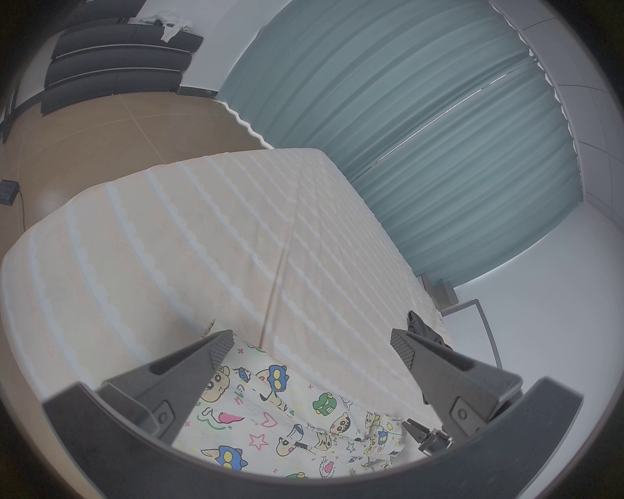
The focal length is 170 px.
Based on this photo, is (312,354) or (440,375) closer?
(440,375)

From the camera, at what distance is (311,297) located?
0.363 metres

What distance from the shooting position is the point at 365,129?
1142 mm

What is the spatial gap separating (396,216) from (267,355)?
1554 millimetres

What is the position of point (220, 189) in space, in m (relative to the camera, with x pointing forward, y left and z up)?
(0.324, 0.196, 0.128)

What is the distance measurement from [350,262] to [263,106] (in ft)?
5.531

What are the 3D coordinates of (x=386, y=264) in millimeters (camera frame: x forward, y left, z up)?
(878, -412, -82)

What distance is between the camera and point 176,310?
0.176 meters

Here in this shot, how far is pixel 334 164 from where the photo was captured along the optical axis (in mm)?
1107

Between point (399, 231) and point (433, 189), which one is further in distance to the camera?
point (399, 231)

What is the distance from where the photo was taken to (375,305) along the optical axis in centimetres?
55.6

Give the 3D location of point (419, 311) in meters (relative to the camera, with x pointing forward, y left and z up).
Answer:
(0.920, -0.680, -0.393)

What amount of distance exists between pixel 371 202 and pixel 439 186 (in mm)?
617

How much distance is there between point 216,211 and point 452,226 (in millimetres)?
1809

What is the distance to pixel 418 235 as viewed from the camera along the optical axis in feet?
4.785

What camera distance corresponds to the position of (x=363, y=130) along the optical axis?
115.4cm

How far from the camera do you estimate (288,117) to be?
4.217ft

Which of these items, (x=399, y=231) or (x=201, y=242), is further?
(x=399, y=231)

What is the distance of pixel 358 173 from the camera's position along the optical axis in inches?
53.24

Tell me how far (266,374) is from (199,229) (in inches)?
9.76

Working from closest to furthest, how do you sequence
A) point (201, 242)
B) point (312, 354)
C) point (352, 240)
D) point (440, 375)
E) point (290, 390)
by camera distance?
1. point (440, 375)
2. point (290, 390)
3. point (201, 242)
4. point (312, 354)
5. point (352, 240)

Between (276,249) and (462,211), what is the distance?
168.9 cm

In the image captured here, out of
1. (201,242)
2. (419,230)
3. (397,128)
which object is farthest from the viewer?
(419,230)
